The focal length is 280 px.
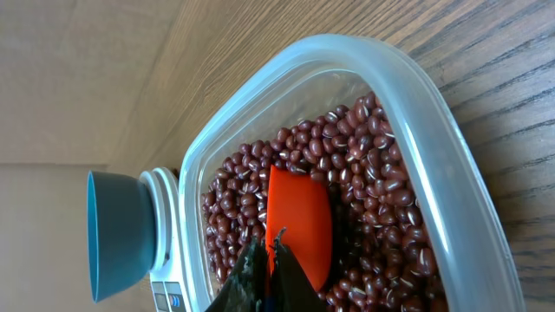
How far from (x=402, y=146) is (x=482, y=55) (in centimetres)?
8.3

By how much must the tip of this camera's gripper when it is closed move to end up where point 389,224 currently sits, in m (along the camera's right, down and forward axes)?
(0.041, -0.010, 0.005)

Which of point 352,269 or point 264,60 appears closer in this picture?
point 352,269

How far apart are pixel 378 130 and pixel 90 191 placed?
43.9cm

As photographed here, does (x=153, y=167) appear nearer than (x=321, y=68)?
No

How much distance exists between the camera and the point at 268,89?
0.354 ft

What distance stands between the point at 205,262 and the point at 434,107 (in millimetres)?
152

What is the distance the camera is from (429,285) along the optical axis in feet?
0.295

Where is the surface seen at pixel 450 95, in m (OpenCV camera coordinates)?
(0.076, -0.026, 0.121)

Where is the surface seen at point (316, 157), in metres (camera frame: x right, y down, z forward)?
(0.019, 0.001, 0.127)

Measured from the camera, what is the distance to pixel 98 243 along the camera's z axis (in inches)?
11.70

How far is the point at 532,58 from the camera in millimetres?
100

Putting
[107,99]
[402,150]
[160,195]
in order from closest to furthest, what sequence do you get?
[402,150] < [160,195] < [107,99]

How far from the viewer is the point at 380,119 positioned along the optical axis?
10.4cm

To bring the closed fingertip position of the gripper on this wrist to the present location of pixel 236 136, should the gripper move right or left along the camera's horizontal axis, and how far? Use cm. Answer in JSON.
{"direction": "left", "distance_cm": 1.9}

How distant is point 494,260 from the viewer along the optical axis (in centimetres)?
5.5

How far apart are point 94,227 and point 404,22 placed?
0.472m

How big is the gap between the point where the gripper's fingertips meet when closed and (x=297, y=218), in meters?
0.023

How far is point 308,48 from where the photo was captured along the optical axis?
86 millimetres

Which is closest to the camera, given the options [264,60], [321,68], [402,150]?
[402,150]

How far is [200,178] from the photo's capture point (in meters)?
0.172

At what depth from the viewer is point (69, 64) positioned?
488 mm

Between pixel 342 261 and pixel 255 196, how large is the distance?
2.16 inches

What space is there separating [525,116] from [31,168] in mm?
1269

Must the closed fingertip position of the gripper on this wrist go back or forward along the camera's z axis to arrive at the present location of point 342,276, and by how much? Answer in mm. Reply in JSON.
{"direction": "forward", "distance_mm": 19}

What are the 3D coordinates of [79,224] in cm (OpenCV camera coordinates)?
(-71.3, 25.2, 101.7)

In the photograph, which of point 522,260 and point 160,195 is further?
point 160,195
